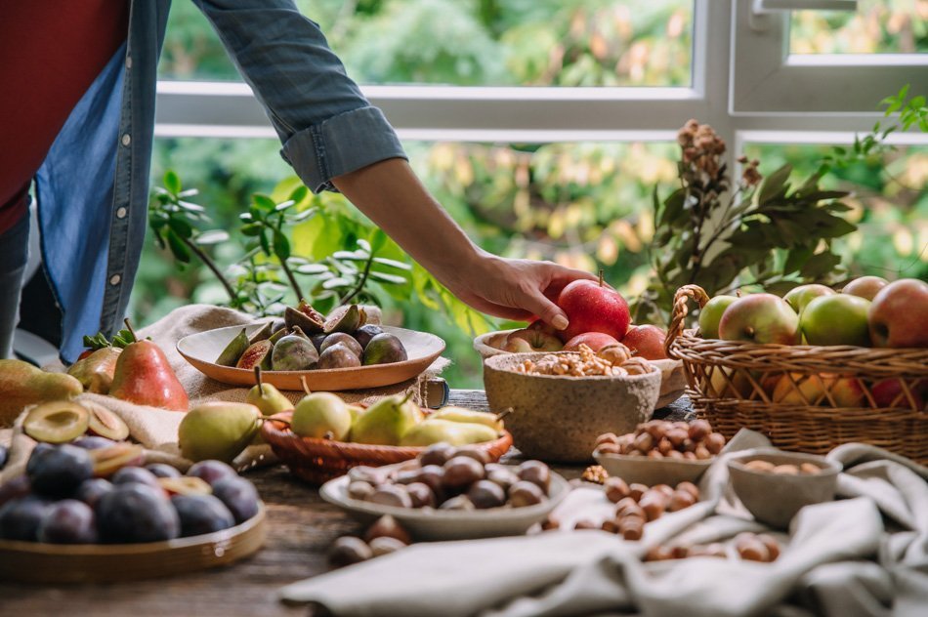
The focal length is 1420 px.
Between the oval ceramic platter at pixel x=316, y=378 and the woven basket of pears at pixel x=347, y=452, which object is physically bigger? In real life, the oval ceramic platter.
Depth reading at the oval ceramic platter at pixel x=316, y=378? That's 1.42 m.
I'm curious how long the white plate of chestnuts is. Looks like 0.19 m.
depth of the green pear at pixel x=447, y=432 About 1.23 m from the camera.
